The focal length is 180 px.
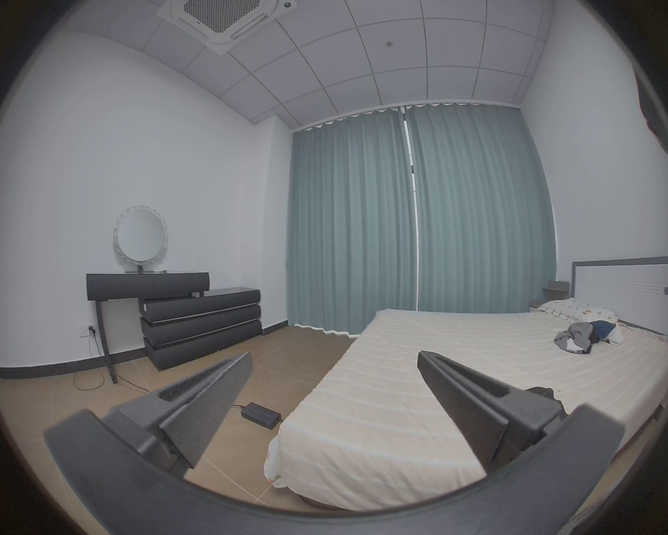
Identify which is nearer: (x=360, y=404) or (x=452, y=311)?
(x=360, y=404)

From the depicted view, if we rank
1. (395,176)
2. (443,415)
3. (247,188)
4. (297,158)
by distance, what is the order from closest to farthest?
(443,415) → (395,176) → (247,188) → (297,158)

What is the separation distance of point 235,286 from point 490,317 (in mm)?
2668

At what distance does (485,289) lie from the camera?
150.9 cm

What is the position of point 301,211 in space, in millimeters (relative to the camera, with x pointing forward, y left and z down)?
(2339, 416, -754)

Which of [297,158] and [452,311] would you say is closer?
[452,311]

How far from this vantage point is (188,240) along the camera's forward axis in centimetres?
150.2

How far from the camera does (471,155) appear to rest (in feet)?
4.966

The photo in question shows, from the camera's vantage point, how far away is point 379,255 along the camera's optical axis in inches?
76.62

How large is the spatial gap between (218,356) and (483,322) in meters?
2.215

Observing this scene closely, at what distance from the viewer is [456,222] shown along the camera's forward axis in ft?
5.341

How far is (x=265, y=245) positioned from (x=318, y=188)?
1007 millimetres

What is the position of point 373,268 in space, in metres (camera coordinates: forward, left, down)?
(1.968, -0.456, 0.012)

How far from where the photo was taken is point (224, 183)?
184.9cm

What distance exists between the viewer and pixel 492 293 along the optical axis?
1.476 meters

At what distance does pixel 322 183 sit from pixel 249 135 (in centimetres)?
133.1

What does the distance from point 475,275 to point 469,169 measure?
1159 mm

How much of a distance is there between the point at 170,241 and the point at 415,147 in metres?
2.778

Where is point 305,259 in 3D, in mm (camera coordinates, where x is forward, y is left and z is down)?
(2317, 343, -108)

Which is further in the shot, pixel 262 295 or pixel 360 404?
pixel 262 295

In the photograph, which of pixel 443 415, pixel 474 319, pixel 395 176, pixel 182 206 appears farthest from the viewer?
pixel 395 176

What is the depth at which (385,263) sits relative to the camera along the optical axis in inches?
75.57

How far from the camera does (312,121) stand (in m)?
2.214
